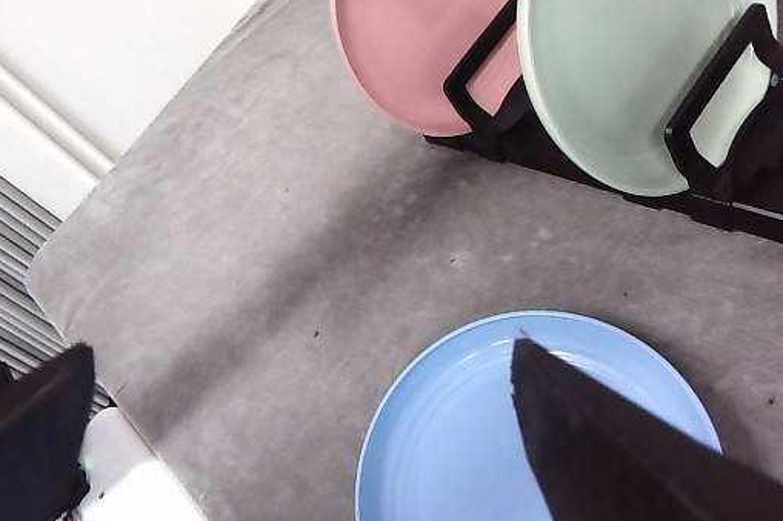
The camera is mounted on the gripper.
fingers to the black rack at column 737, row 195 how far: roughly 38 cm
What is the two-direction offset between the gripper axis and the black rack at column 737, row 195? right by 25 cm; down by 7 cm
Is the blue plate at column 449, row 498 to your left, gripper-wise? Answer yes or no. no
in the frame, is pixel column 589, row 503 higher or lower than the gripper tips lower
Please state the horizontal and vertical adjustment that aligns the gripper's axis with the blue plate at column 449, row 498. right by 9 cm; down by 24 cm
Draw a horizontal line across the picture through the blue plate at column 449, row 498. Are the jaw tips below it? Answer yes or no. no
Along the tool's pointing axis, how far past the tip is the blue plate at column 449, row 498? roughly 21 cm
